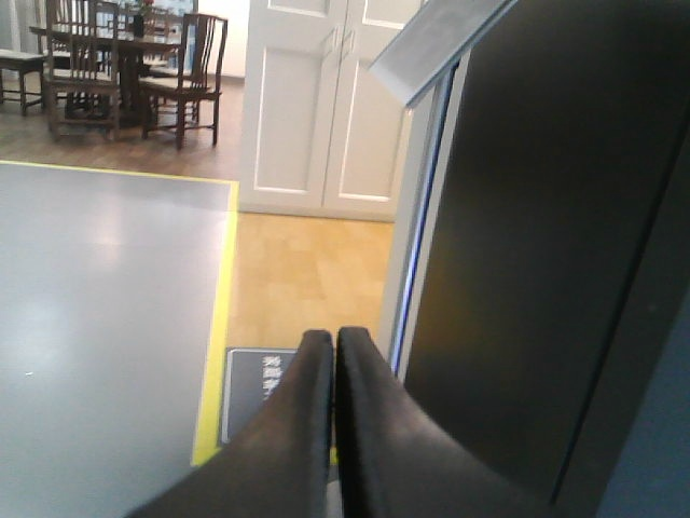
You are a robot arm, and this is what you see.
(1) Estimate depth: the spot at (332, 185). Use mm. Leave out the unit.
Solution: 3242
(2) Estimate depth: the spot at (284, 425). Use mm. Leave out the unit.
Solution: 78
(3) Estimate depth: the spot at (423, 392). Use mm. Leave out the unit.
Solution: 1266
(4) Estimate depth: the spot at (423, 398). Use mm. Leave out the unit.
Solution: 1263
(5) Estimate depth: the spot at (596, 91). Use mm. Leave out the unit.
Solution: 692
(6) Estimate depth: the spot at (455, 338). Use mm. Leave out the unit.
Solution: 1088
